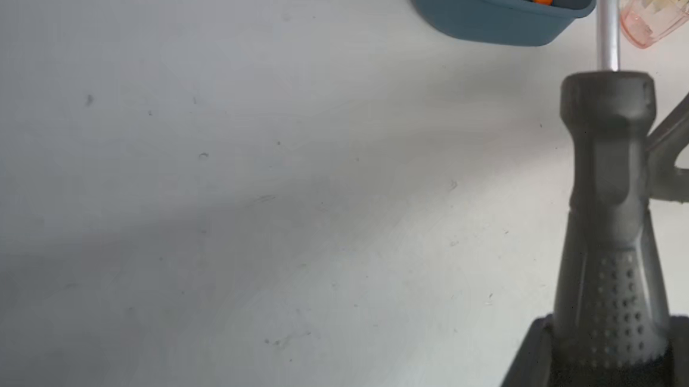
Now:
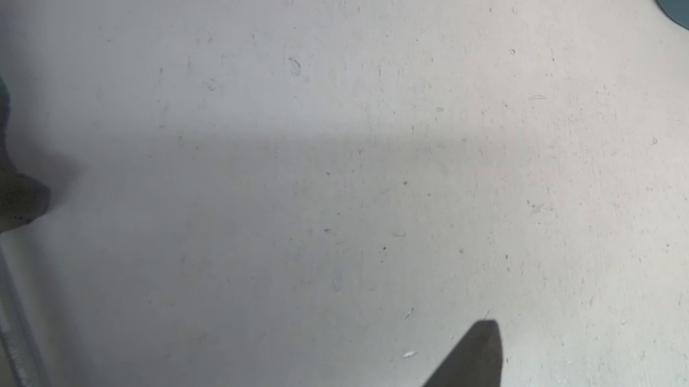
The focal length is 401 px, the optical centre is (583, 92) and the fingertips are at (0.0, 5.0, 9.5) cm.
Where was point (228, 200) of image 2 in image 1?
out of view
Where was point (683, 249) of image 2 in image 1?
[512, 288]
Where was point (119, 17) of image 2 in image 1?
out of view
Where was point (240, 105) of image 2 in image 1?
out of view
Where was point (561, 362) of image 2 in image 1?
out of view
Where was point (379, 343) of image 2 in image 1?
out of view
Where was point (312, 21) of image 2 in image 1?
out of view
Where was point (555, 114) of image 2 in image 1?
[294, 211]
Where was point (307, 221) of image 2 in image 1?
out of view
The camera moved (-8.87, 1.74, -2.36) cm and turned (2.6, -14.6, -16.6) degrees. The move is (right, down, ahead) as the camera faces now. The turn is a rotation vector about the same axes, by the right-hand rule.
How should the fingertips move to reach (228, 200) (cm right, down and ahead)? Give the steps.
In image 1: out of view, so can't triangulate
Depth ≈ 15.8 cm
Right of the camera ≈ -14.1 cm
Down from the camera ≈ 4.0 cm
Offset = (right, down, depth) - fingertips = (-14.1, 4.0, 15.8) - (0.0, 5.0, 9.5) = (-14.1, -1.0, 6.3) cm
If I closed now, would that point be between the fingertips? no
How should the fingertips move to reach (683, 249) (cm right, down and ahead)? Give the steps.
In image 1: (512, 288)
Lens distortion: small
Corrected for the turn = (512, 288) rotated by (-2.6, 14.6, 16.6) degrees = (558, 291)
Shift in x = 558 - 683 = -125 px
Pixels from centre = 558 - 583 = -25 px
Depth = (focal length * move right - pixels from centre * move ahead) / shift = (401 * (-8.87) - (-25) * (-2.36)) / (-125) = (-3556.87 - 59) / (-125) = -3615.87 / (-125) = 28.9 cm
Right of the camera ≈ 7.2 cm
Down from the camera ≈ 10.6 cm
Offset = (right, down, depth) - fingertips = (7.2, 10.6, 28.9) - (0.0, 5.0, 9.5) = (7.2, 5.6, 19.4) cm
If I closed now, would that point be between the fingertips? no
